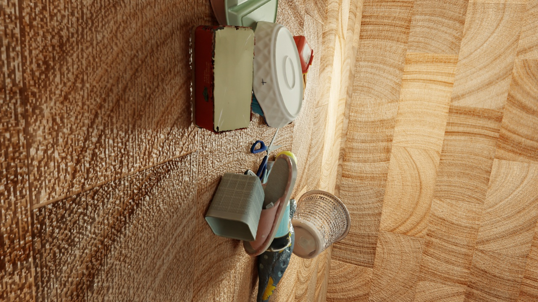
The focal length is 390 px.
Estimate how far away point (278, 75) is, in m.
0.712
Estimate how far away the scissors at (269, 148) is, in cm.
100.1
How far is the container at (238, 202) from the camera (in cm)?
78.4
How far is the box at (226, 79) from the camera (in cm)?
62.4
